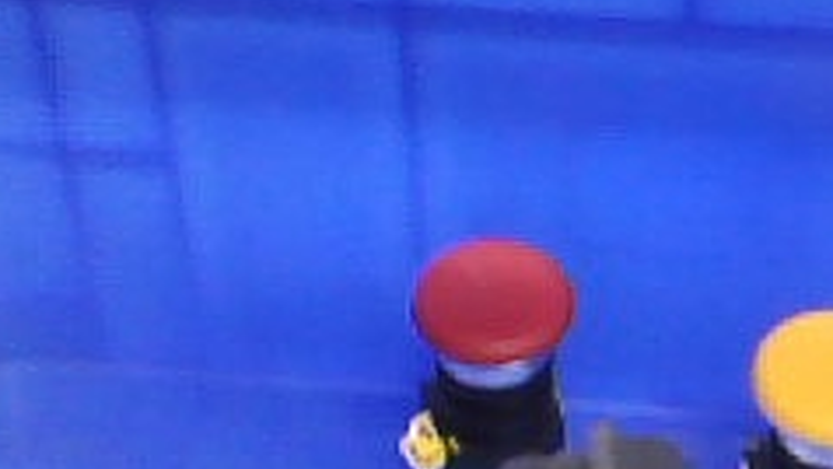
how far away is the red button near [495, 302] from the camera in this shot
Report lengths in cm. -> 39.8 centimetres.
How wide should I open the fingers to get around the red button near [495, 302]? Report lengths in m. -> About 0.038 metres across.
